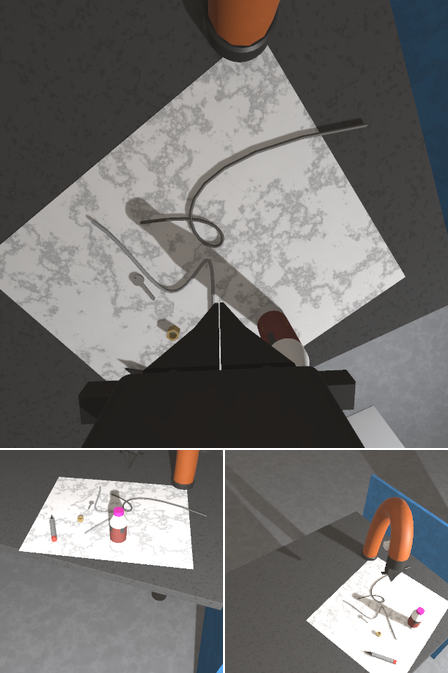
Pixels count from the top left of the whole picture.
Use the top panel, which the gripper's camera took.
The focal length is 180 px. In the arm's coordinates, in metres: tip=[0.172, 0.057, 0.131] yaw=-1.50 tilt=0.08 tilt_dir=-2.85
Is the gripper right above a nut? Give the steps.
Nut: at (171, 335)
Spot straight below the gripper: (216, 243)
Error right in the image ≈ -0.077 m
Error up in the image ≈ -0.156 m
Image right, in the arm's axes = (cos(yaw), sin(yaw)) = (cos(-1.50), sin(-1.50)) = (0.071, -0.997)
Image up, in the arm's axes = (-sin(yaw), cos(yaw)) = (0.997, 0.071)
Move = error right * image right + error up * image up = -0.077 * (0.071, -0.997) + (-0.156) * (0.997, 0.071) = (-0.161, 0.066) m
New position = tip + move = (0.172, 0.057) + (-0.161, 0.066) = (0.011, 0.123) m
Distance to move = sqrt((-0.161)^2 + 0.066^2) = 0.174 m
Lined up (within 0.02 m)? 0.174 >= 0.02, so no
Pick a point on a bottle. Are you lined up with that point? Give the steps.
Bottle: at (281, 334)
Spot straight below the gripper: (216, 243)
Error right in the image ≈ 0.084 m
Error up in the image ≈ -0.110 m
Image right, in the arm's axes = (cos(yaw), sin(yaw)) = (cos(-1.50), sin(-1.50)) = (0.071, -0.997)
Image up, in the arm's axes = (-sin(yaw), cos(yaw)) = (0.997, 0.071)
Move = error right * image right + error up * image up = 0.084 * (0.071, -0.997) + (-0.110) * (0.997, 0.071) = (-0.104, -0.092) m
New position = tip + move = (0.172, 0.057) + (-0.104, -0.092) = (0.068, -0.035) m
Distance to move = sqrt((-0.104)^2 + (-0.092)^2) = 0.139 m
Lined up (within 0.02 m)? 0.139 >= 0.02, so no
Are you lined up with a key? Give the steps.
Key: at (140, 284)
Spot straight below the gripper: (216, 243)
Error right in the image ≈ -0.119 m
Error up in the image ≈ -0.063 m
Image right, in the arm's axes = (cos(yaw), sin(yaw)) = (cos(-1.50), sin(-1.50)) = (0.071, -0.997)
Image up, in the arm's axes = (-sin(yaw), cos(yaw)) = (0.997, 0.071)
Move = error right * image right + error up * image up = -0.119 * (0.071, -0.997) + (-0.063) * (0.997, 0.071) = (-0.071, 0.114) m
New position = tip + move = (0.172, 0.057) + (-0.071, 0.114) = (0.101, 0.171) m
Distance to move = sqrt((-0.071)^2 + 0.114^2) = 0.134 m
Lined up (within 0.02 m)? 0.134 >= 0.02, so no
